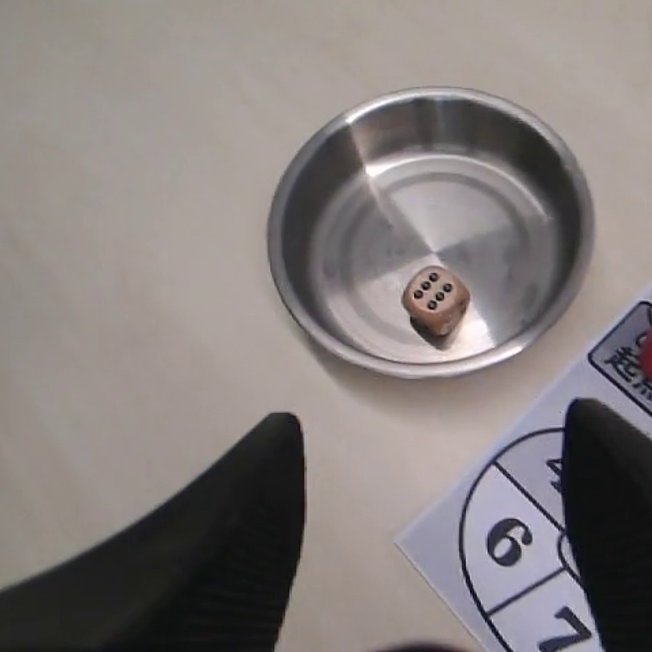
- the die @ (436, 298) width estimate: 3 cm.
